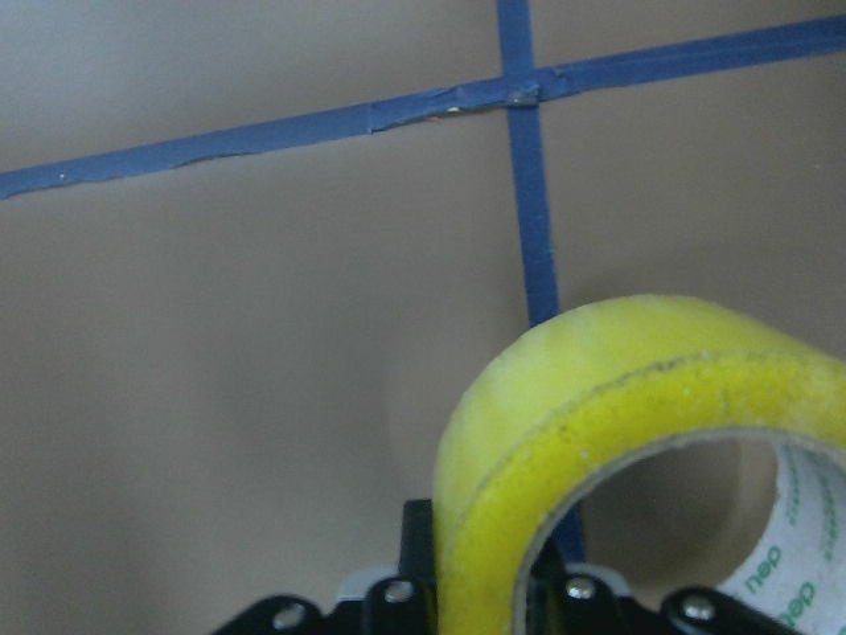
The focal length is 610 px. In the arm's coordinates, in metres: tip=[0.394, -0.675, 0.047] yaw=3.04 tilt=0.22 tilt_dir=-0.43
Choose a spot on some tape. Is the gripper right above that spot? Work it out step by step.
Tape: pixel (624, 380)
Going straight down, the gripper lands at: (472, 543)
Gap right in the picture ≈ 0.033 m
Gap up in the picture ≈ 0.049 m
Picture right, in the arm's axes = (cos(yaw), sin(yaw)) = (cos(3.04), sin(3.04)) = (-0.995, 0.101)
Picture up, in the arm's axes = (-sin(yaw), cos(yaw)) = (-0.101, -0.995)
Move = gap right × picture right + gap up × picture up = 0.033 × (-0.995, 0.101) + 0.049 × (-0.101, -0.995) = (-0.038, -0.045) m
Goal = tip + move = (0.394, -0.675) + (-0.038, -0.045) = (0.356, -0.720) m
Distance to move = √((-0.038)² + (-0.045)²) = 0.059 m
Lined up (within 0.02 m)? 0.059 ≥ 0.02, so no
